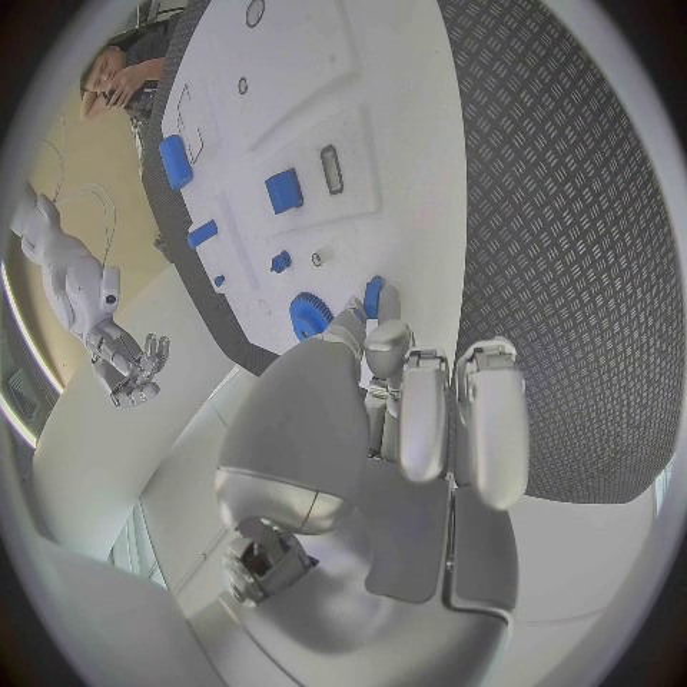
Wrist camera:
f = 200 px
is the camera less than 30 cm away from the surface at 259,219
yes
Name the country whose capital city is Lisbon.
Portugal
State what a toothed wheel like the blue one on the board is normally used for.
A toothed wheel like that is normally used to pass turning motion from one part of a machine to another.
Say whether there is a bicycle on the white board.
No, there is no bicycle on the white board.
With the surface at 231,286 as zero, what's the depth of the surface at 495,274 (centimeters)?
-16.3
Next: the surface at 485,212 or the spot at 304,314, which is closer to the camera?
surface at 485,212
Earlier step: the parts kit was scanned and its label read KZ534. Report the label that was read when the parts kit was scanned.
The parts kit's label read KZ534.
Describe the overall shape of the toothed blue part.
The toothed blue part is round, like a disc.
